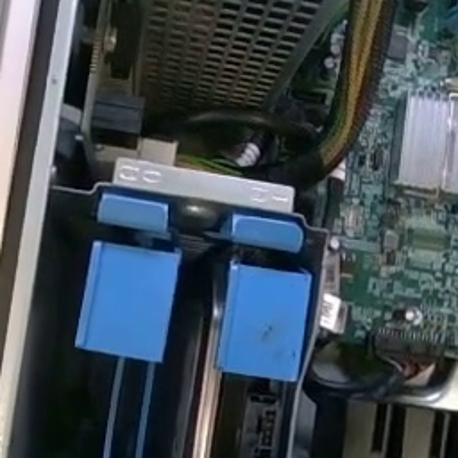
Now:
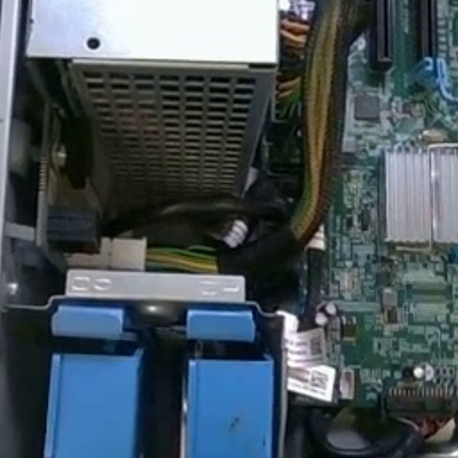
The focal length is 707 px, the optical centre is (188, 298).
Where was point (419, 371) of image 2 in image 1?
[410, 314]
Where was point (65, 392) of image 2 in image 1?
[102, 281]
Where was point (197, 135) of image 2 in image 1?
[246, 41]
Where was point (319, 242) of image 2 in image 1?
[340, 172]
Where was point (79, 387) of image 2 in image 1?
[117, 277]
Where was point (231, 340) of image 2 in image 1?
[275, 249]
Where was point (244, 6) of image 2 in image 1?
out of view
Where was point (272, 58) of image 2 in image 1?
out of view
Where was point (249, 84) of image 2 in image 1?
out of view
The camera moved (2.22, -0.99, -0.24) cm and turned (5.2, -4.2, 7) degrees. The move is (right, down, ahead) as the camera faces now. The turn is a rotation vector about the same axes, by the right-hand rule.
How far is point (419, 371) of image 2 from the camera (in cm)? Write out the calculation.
In image 1: (410, 314)
Lens distortion: small
Corrected for the turn = (410, 314) rotated by (-5.2, 4.2, -7) degrees = (474, 348)
Shift in x = 474 - 419 = 55 px
Pixels from centre = 474 - 188 = 286 px
Depth = (focal length * move right - pixels from centre * move ahead) / shift = (707 * 2.22 - 286 * (-0.24)) / 55 = (1569.54 - (-68.64)) / 55 = 1638.18 / 55 = 29.8 cm
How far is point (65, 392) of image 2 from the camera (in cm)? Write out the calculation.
In image 1: (102, 281)
Lens distortion: small
Corrected for the turn = (102, 281) rotated by (-5.2, 4.2, -7) degrees = (156, 352)
Shift in x = 156 - 65 = 91 px
Pixels from centre = 156 - 188 = -32 px
Depth = (focal length * move right - pixels from centre * move ahead) / shift = (707 * 2.22 - (-32) * (-0.24)) / 91 = (1569.54 - 7.68) / 91 = 1561.86 / 91 = 17.2 cm
